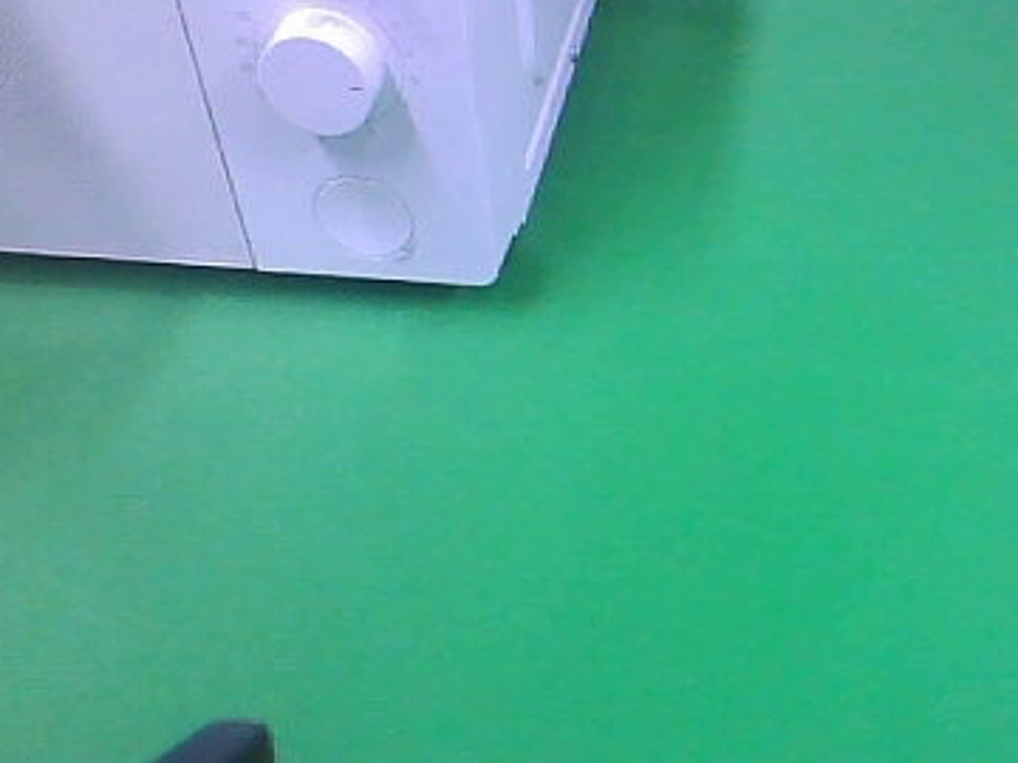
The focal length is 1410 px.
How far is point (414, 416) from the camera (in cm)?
49.5
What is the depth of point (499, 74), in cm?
48.7
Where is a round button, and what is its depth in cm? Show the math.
Pixel: (323, 69)
Edges: (294, 125), (348, 19)
Apparent size = √((348 − 294)² + (125 − 19)²) = 119 px
Physical size ≈ 3.8 cm
Distance = focal length × physical size ÷ apparent size = 1410 × 3.8 ÷ 119 = 45.0 cm
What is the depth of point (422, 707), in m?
0.414
